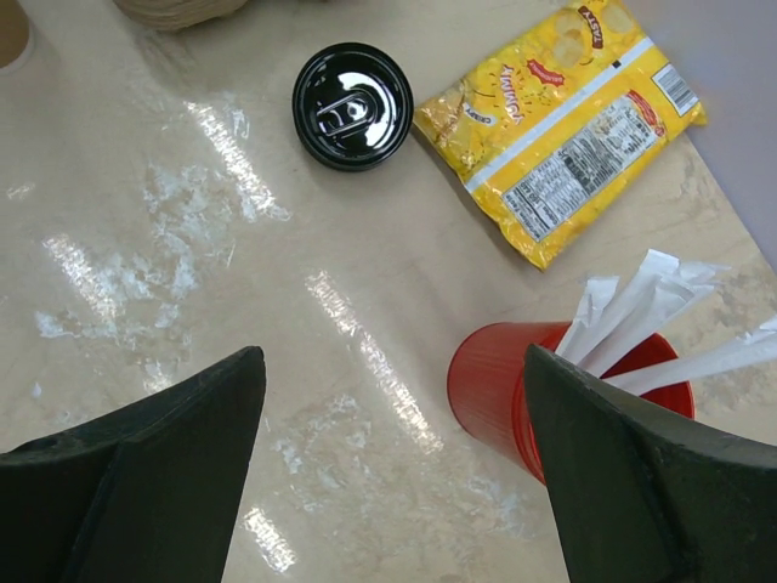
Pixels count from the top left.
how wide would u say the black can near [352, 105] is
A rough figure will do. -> 9 cm
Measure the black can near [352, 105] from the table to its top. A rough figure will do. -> 5 cm
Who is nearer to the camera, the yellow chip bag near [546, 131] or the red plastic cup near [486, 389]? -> the red plastic cup
